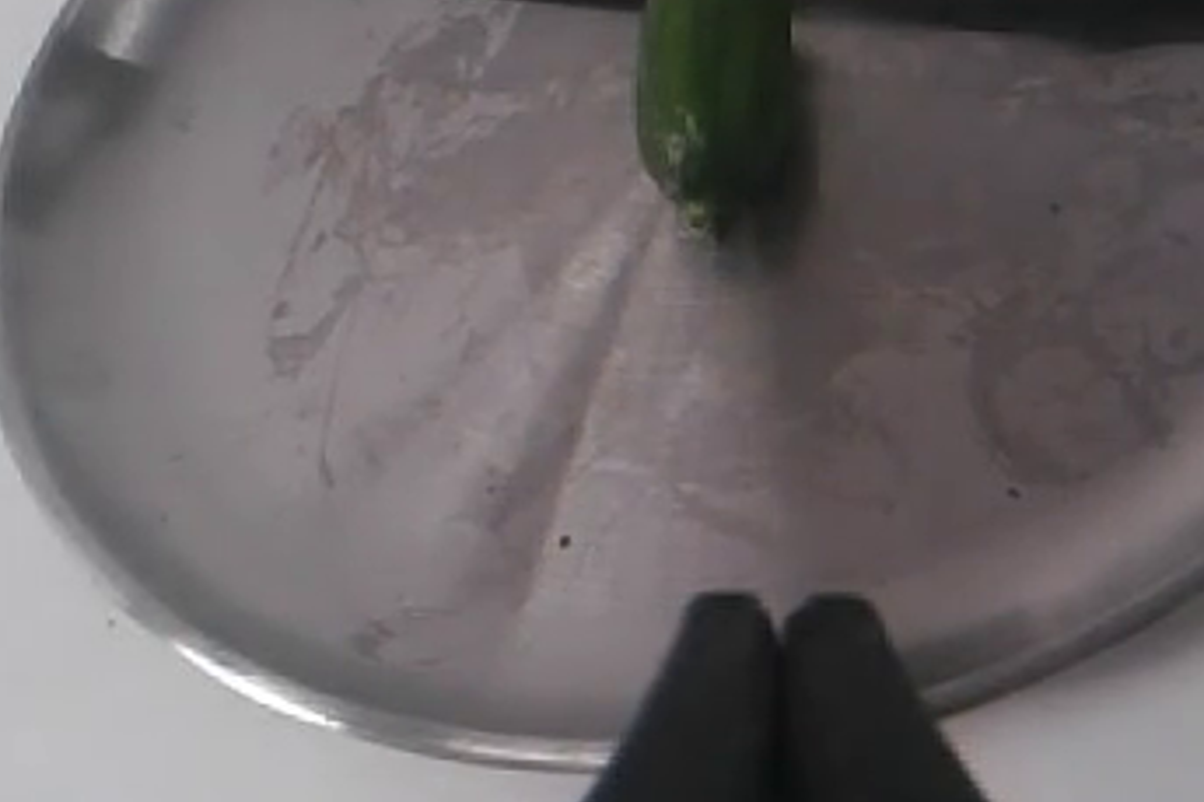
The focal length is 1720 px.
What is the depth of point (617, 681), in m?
0.227
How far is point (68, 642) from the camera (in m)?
0.250
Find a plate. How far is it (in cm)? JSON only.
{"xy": [173, 96], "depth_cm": 31.5}
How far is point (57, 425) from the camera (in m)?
0.272
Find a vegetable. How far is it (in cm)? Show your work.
Position in the image: (719, 71)
Endpoints: (638, 82), (796, 82)
Size in pixels = 796 - 638 = 158 px
Actual size ≈ 2.5 cm
Distance from the camera = focal length · actual size / size in pixels = 1720 · 2.5 / 158 = 27.2 cm
